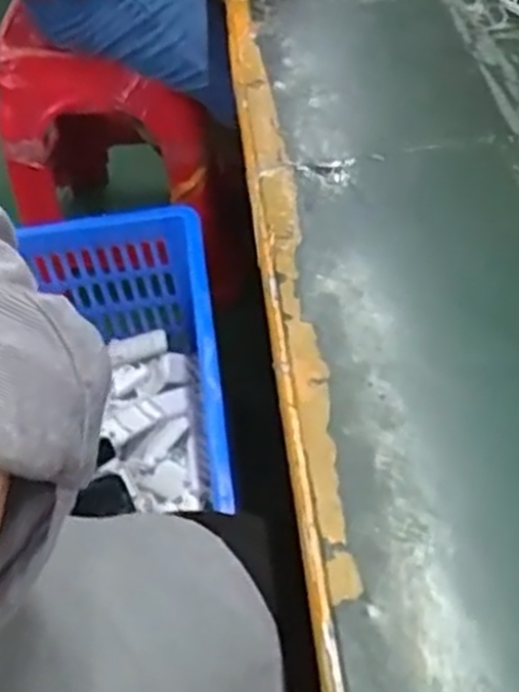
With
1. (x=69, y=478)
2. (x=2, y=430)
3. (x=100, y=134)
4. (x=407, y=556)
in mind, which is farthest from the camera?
(x=100, y=134)

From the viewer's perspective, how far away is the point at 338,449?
16.18 inches

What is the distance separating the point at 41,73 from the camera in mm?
1091

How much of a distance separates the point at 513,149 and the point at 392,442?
0.24 metres

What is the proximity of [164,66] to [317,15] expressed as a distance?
371mm

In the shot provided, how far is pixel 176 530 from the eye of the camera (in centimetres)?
51.0

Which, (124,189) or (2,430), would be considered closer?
(2,430)

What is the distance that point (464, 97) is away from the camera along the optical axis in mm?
574

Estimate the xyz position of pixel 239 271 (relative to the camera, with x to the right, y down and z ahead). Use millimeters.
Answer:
(-30, -110, 1185)

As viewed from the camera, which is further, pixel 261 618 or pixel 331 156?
pixel 331 156

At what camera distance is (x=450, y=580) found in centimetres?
36.5

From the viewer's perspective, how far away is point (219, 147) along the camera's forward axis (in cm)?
111.8

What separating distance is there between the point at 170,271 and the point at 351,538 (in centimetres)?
70.9

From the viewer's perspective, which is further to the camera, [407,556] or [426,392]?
[426,392]

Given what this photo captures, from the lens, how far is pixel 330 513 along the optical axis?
1.284ft

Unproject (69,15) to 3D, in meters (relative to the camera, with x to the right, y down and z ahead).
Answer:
(-0.250, -0.432, 1.027)

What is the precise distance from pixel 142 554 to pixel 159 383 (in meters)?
0.63

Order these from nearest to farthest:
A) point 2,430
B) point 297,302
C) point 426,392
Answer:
point 2,430 → point 426,392 → point 297,302

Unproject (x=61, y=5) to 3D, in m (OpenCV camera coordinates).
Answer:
(-0.257, -0.441, 1.018)

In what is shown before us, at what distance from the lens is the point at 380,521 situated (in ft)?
1.27

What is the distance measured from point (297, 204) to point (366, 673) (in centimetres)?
29.0

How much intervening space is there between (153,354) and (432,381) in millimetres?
724

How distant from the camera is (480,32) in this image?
61.6 cm
